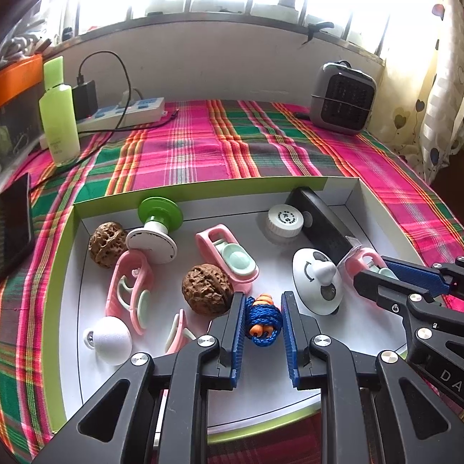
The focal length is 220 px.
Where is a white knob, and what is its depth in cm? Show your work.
Position in the image: (323, 270)
Edge pixels: (324, 261), (324, 285)
Span in the image = 285 - 261 = 24 px
Physical span ≈ 1.4 cm
Depth = focal length * physical span / span in the image = 220 * 1.4 / 24 = 12.8 cm
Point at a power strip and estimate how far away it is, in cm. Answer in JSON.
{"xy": [143, 111], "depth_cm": 26.5}
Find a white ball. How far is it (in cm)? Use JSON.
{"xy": [107, 337], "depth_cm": 8.0}
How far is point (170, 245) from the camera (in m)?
0.122
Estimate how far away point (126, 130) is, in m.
0.240
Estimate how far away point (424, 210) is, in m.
0.253
